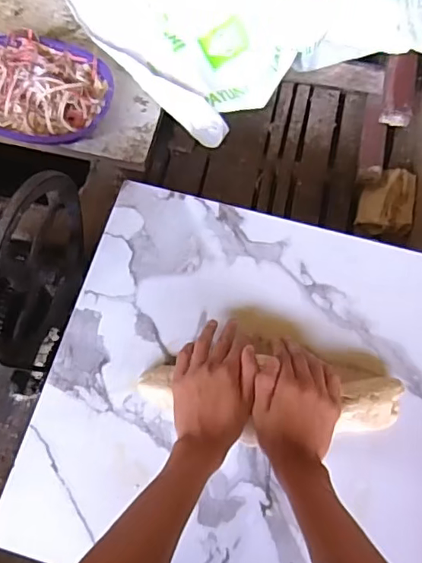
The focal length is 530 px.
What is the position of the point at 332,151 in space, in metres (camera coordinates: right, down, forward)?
(0.282, -0.297, 1.272)

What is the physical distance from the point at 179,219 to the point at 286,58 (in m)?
0.476

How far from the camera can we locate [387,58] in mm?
1083

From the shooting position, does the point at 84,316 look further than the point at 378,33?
No

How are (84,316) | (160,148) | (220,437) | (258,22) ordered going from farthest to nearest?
(160,148) → (258,22) → (84,316) → (220,437)

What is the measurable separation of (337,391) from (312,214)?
677 millimetres

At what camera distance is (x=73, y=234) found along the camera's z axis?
2.600ft

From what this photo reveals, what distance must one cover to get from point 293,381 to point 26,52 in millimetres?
812

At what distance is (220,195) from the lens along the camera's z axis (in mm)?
1212

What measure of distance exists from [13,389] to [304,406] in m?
0.510

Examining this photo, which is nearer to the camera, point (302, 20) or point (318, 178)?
point (302, 20)

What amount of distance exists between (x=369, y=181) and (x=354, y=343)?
0.628 m

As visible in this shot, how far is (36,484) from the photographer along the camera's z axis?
0.585 m

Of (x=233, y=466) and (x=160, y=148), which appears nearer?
(x=233, y=466)

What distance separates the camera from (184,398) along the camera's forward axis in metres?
0.572

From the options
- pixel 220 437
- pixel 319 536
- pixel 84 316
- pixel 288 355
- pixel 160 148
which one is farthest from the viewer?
pixel 160 148

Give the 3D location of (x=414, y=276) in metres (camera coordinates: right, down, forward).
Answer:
(0.272, -0.004, 0.721)

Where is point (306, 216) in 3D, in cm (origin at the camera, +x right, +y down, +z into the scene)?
(21.3, -14.1, 120.4)

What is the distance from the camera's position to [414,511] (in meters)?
0.605

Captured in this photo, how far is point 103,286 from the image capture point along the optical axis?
0.691 metres

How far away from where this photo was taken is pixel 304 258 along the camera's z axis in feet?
2.366

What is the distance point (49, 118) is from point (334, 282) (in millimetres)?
581

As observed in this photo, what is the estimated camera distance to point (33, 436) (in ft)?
2.005
